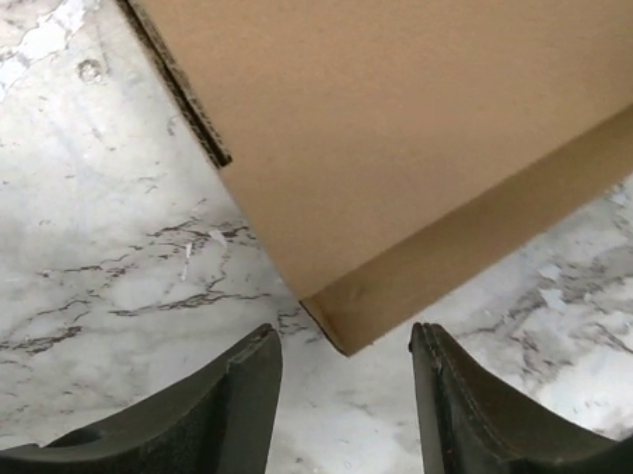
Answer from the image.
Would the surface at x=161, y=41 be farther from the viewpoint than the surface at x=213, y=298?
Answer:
no
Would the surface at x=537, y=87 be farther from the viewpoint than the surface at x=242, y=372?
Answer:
yes
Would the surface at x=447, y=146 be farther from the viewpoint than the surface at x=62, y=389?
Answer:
no
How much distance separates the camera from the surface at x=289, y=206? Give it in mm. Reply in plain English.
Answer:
139 millimeters, roughly.
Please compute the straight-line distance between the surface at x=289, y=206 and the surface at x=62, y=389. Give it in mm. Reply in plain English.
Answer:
Looks like 98 millimeters.
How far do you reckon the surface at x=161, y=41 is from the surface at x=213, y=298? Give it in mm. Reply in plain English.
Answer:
They're about 80 millimeters apart.
